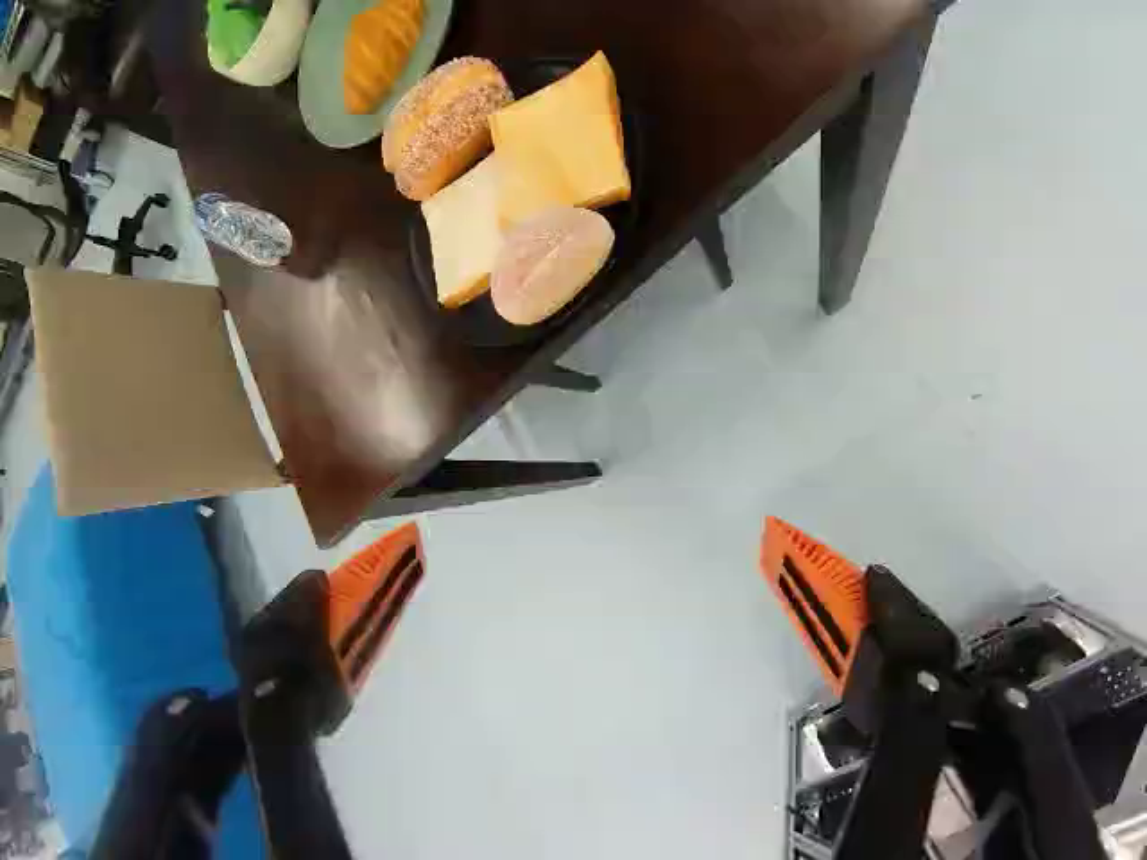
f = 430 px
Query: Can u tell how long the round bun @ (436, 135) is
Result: ~129 millimetres
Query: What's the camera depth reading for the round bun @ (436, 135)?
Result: ~372 millimetres
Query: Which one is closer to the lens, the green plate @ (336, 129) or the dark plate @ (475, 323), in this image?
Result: The dark plate
